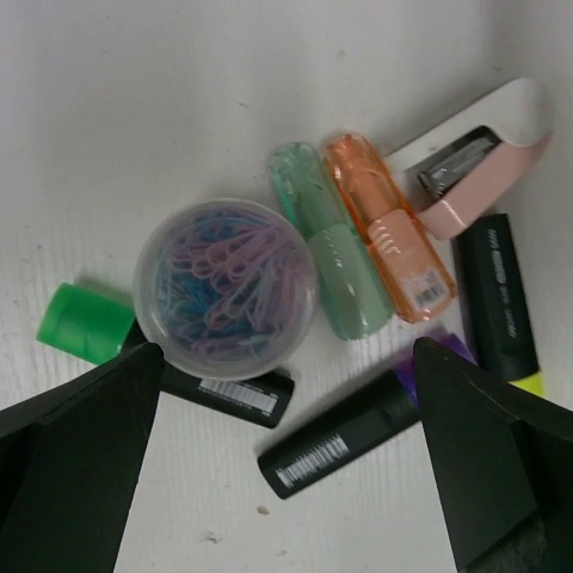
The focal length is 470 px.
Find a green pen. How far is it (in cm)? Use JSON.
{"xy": [352, 293], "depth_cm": 19.5}
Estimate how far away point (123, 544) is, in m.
0.213
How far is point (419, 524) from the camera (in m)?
0.228
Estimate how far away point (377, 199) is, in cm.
19.2
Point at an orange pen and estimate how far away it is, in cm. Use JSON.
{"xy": [418, 283], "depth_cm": 19.6}
